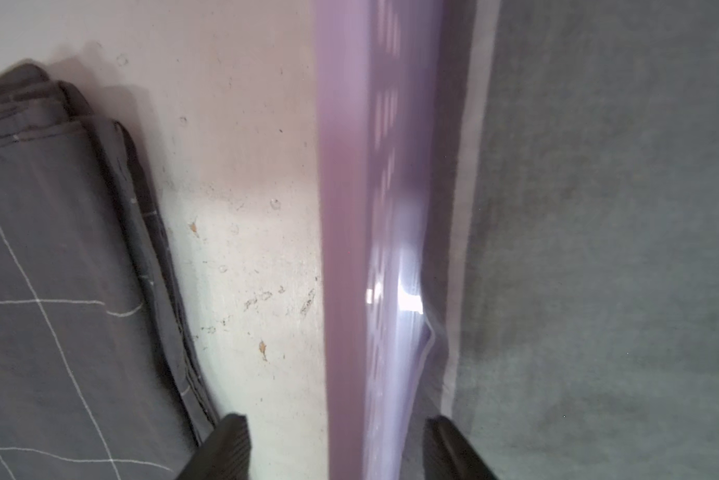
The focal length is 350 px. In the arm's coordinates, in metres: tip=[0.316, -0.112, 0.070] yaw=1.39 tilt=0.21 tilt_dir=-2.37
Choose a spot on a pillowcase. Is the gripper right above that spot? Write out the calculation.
Pillowcase: at (644, 255)
Spot straight below the gripper: (356, 314)
Offset right in the picture ≈ 0.076 m
Offset up in the picture ≈ 0.045 m
Picture right, in the arm's axes = (cos(yaw), sin(yaw)) = (cos(1.39), sin(1.39)) = (0.180, 0.984)
Picture up, in the arm's axes = (-sin(yaw), cos(yaw)) = (-0.984, 0.180)
Move = offset right * picture right + offset up * picture up = 0.076 * (0.180, 0.984) + 0.045 * (-0.984, 0.180) = (-0.031, 0.083) m
Goal = tip + move = (0.316, -0.112) + (-0.031, 0.083) = (0.285, -0.029) m
Distance to move = sqrt((-0.031)^2 + 0.083^2) = 0.089 m
Lined up (within 0.02 m)? 0.089 >= 0.02, so no
